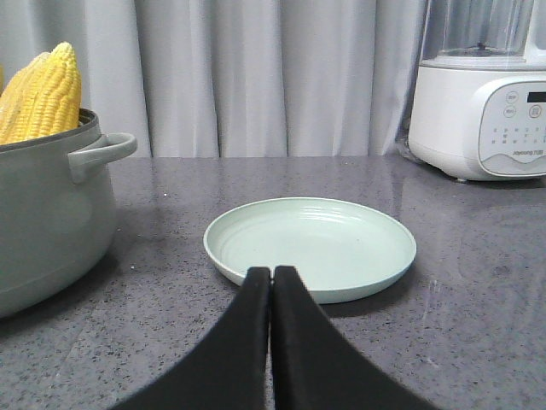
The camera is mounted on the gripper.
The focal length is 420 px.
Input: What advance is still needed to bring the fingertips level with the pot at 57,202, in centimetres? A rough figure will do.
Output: 20 centimetres.
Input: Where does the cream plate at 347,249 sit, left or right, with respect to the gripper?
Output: Right.
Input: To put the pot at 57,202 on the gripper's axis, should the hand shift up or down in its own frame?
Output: Down.
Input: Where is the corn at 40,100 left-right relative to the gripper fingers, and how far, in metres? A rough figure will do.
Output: Left: 0.20 metres.
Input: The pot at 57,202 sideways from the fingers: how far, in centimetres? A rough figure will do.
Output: Left: 16 centimetres.
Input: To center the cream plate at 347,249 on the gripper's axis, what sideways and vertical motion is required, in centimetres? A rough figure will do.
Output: Right: 8 centimetres, down: 14 centimetres.
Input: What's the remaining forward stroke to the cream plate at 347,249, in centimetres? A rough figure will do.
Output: 28 centimetres.
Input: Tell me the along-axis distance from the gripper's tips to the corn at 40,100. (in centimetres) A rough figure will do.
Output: 28 centimetres.
